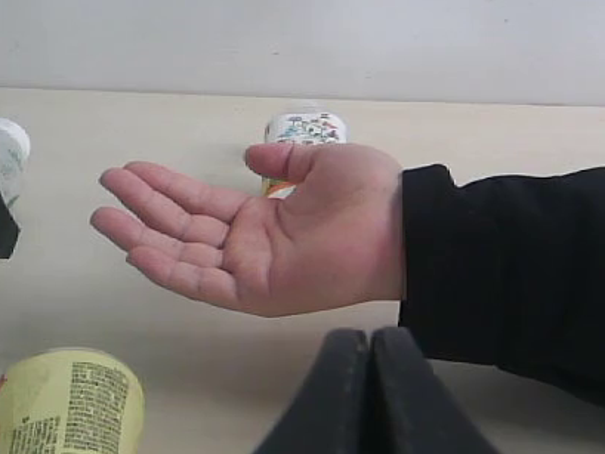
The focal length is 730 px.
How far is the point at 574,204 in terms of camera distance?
0.288 metres

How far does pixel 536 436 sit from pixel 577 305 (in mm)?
101

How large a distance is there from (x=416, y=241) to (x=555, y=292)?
0.058 metres

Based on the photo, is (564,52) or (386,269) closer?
(386,269)

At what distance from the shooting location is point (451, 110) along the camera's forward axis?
668 mm

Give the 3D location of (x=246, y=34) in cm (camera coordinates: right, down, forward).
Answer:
(-5.2, -17.9, 67.5)

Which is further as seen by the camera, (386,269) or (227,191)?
(227,191)

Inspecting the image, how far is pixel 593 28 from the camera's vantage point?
0.620 metres

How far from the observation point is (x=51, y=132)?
25.69 inches

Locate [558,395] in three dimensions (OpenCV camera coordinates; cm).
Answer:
(13.2, 8.7, 37.5)

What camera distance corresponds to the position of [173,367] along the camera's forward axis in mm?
405

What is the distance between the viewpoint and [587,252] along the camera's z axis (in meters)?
0.282

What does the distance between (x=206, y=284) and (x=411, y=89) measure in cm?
42.0

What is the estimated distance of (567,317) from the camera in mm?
286

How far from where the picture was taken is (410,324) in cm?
30.1

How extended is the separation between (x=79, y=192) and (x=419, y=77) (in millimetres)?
319

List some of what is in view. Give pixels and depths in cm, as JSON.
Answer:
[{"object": "yellow bottle", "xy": [53, 447], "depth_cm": 28.4}]

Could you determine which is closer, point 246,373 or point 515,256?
point 515,256
